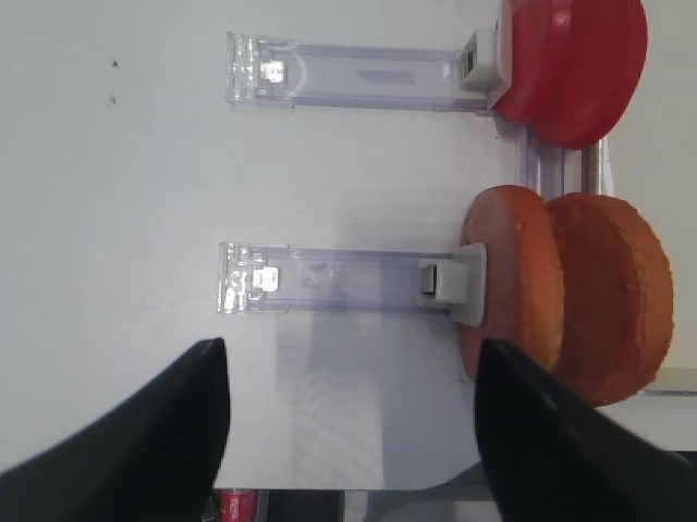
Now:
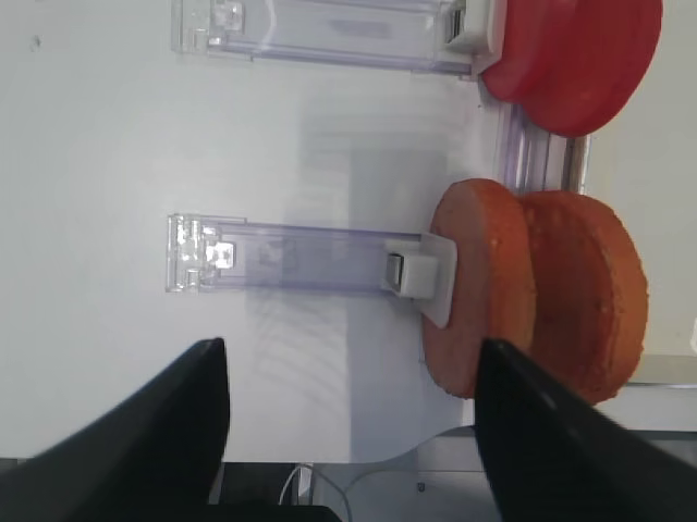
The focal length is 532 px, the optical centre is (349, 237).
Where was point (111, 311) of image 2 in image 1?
[166, 334]
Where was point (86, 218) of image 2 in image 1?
[147, 247]
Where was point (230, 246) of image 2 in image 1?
[275, 270]
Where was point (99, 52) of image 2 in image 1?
[164, 106]
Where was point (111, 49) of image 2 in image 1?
[174, 103]
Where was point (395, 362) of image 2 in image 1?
[435, 382]
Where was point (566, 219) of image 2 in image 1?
[585, 213]
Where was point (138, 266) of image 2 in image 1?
[192, 291]
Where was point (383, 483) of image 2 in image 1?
out of view
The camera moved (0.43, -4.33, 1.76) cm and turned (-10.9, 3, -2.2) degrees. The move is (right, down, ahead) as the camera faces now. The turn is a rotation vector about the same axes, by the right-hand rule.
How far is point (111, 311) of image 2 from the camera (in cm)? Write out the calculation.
Same point in image 1: (166, 334)
Lens distortion: small
Without the rotation = (166, 334) rotated by (10.9, -3, 2.2) degrees = (136, 225)
Shift in y = 225 − 311 = -86 px
Pixels from centre = 225 − 237 = -12 px
Depth = (focal length × move down − pixels from centre × move ahead) / shift = (532 × (-4.33) − (-12) × 1.76) / (-86) = (-2303.56 − (-21.12)) / (-86) = -2282.44 / (-86) = 26.5 cm
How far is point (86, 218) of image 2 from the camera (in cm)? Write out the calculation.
Same point in image 1: (147, 247)
Lens distortion: small
Without the rotation = (147, 247) rotated by (10.9, -3, 2.2) degrees = (113, 135)
Shift in y = 135 − 218 = -83 px
Pixels from centre = 135 − 237 = -102 px
Depth = (focal length × move down − pixels from centre × move ahead) / shift = (532 × (-4.33) − (-102) × 1.76) / (-83) = (-2303.56 − (-179.52)) / (-83) = -2124.04 / (-83) = 25.6 cm
